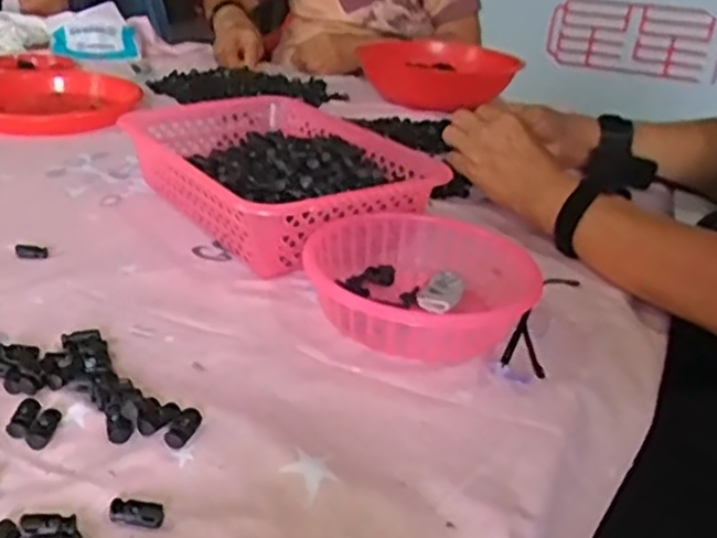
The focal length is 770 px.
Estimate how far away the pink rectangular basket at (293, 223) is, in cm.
76.3
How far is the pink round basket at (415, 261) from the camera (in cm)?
59.7
